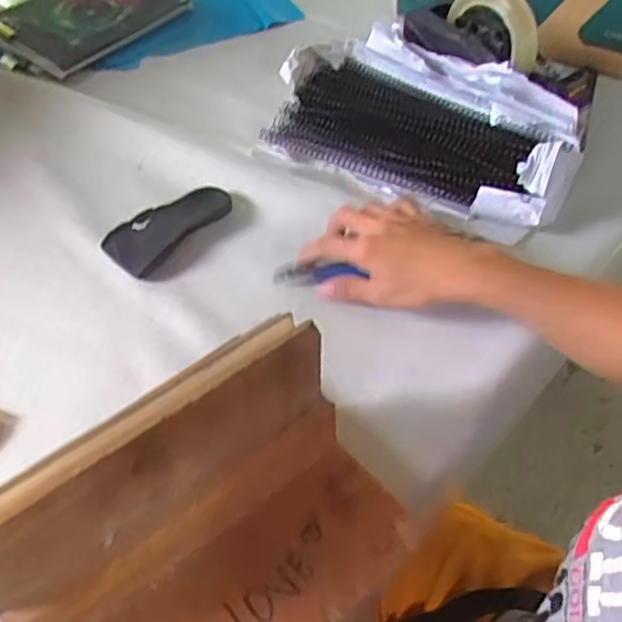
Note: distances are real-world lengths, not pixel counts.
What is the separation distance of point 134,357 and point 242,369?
193mm

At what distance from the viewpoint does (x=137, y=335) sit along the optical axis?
1.701 feet

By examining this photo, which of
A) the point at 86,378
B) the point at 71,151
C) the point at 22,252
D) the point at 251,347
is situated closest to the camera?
the point at 251,347

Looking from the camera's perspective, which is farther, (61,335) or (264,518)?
(61,335)

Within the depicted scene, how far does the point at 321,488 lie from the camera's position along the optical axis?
41.2 centimetres

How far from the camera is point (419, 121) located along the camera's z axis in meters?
0.627

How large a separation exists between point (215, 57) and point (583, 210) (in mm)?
454

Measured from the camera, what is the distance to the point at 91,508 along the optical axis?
0.325 metres

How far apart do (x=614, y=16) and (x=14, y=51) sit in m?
0.669

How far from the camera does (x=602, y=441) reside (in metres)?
1.313

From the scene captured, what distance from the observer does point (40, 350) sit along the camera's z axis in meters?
0.511

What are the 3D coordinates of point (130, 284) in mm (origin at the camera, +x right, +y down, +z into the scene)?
(-152, -22, 550)

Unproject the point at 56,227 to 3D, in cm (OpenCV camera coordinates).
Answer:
(-22.9, -7.5, 58.9)

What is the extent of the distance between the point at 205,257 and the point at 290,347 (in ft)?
0.799

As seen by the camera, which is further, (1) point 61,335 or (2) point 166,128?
(2) point 166,128

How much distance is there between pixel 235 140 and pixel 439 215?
23.9cm

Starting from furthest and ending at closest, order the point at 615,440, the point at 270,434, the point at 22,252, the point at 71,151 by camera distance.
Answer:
1. the point at 615,440
2. the point at 71,151
3. the point at 22,252
4. the point at 270,434

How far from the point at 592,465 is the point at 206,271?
1.055 metres

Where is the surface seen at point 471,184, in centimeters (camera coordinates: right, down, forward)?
(14.3, -11.3, 58.6)

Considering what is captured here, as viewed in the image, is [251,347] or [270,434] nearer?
[251,347]

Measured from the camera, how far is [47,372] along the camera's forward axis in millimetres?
498

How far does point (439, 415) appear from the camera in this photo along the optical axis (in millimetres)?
477

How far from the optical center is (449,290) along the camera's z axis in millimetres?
464
